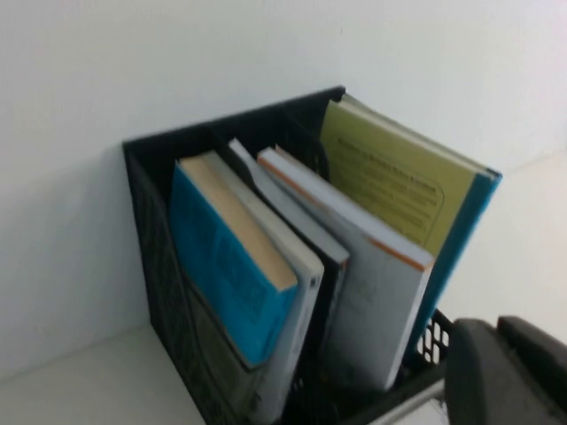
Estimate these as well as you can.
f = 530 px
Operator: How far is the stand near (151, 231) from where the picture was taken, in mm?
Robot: ~518 millimetres
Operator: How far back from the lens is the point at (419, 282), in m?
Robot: ~0.418 metres
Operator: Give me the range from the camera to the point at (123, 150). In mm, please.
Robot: ~496 millimetres
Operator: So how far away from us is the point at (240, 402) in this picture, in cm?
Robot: ~53.1 centimetres
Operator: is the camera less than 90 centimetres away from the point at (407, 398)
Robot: Yep
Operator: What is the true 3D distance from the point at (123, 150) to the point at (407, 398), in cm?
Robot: ~36.1 centimetres
